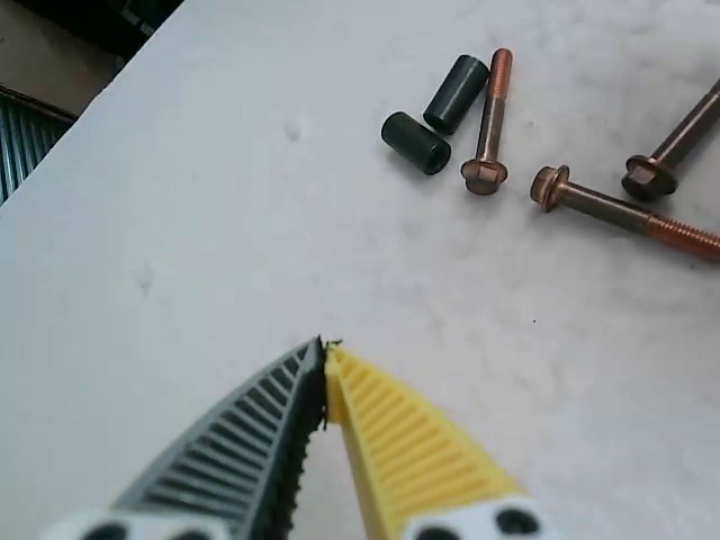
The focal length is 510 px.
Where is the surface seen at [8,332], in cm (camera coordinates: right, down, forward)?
(-32.6, 5.4, 47.0)

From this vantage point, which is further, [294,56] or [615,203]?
[294,56]

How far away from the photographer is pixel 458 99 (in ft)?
0.84

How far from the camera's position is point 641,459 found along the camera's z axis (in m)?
0.18

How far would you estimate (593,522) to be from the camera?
181 mm

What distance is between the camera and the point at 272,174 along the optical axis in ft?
1.11

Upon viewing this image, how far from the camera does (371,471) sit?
0.305ft

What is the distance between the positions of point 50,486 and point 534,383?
0.36 metres

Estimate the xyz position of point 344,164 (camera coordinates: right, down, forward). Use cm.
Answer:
(-1.0, -6.5, 30.4)

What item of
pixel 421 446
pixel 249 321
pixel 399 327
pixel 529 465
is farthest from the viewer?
pixel 249 321

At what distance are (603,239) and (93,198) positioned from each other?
0.43 m

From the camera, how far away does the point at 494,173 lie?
0.23m

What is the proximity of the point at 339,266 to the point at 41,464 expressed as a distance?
29.2 centimetres

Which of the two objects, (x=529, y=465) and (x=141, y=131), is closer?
(x=529, y=465)

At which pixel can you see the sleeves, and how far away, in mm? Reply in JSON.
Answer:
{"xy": [438, 113], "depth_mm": 256}

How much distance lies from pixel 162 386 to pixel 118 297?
0.10 m

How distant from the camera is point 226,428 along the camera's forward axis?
0.10 meters

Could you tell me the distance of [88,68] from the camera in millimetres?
1690
